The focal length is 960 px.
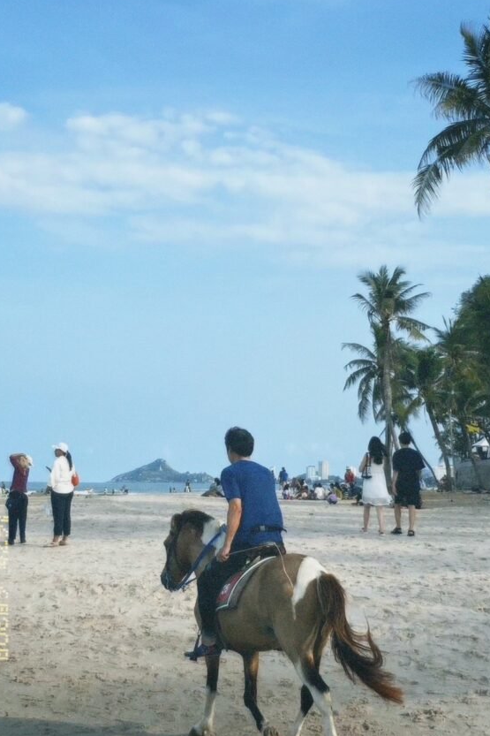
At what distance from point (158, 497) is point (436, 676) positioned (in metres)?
36.4

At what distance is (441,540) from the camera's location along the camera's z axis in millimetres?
18183

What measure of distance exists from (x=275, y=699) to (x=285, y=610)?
2.08 metres

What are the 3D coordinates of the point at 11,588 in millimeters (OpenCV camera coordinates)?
(-3070, 2907, 12649)

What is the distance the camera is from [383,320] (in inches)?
2251

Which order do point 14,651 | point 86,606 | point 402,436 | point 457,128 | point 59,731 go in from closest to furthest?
point 59,731 → point 14,651 → point 86,606 → point 402,436 → point 457,128

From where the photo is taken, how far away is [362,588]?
477 inches

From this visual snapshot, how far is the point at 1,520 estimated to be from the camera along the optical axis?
70.7ft

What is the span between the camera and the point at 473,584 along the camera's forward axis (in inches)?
493

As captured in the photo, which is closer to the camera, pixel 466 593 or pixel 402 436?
pixel 466 593

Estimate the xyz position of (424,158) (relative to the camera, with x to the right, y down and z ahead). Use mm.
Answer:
(5414, -6321, 29007)

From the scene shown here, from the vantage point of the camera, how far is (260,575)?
20.8 ft

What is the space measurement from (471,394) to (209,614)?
5896 cm

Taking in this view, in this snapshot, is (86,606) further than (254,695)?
Yes

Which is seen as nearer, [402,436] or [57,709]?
[57,709]

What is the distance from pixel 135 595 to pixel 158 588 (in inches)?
17.2

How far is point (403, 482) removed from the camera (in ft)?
61.1

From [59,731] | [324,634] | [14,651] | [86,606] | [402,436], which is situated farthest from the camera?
[402,436]

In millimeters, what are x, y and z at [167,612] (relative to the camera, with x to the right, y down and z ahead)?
(-899, 2829, 11131)

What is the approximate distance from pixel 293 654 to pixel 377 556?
9.47 metres

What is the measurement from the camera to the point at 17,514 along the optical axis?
1741cm

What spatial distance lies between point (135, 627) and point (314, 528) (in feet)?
37.1

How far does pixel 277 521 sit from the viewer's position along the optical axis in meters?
6.66
